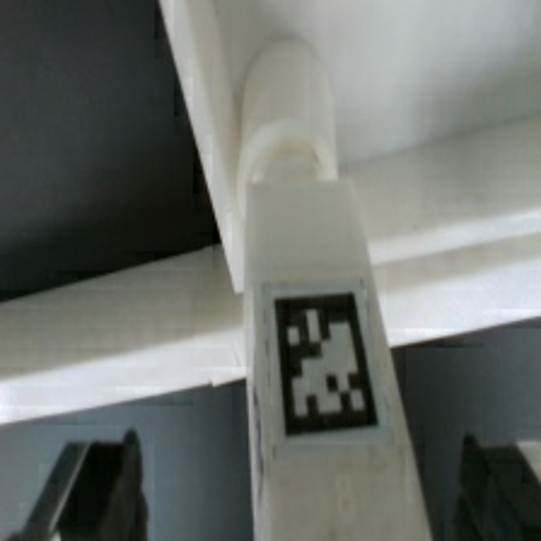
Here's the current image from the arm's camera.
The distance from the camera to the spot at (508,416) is 237 mm.
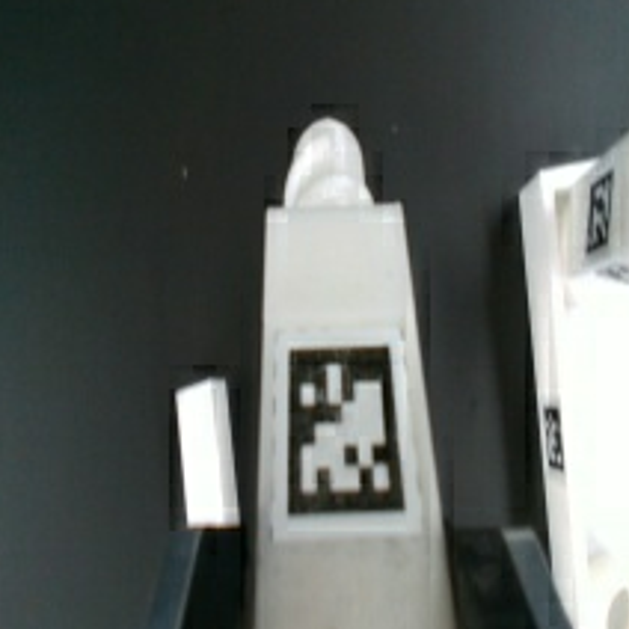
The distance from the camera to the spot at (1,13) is 310 mm.
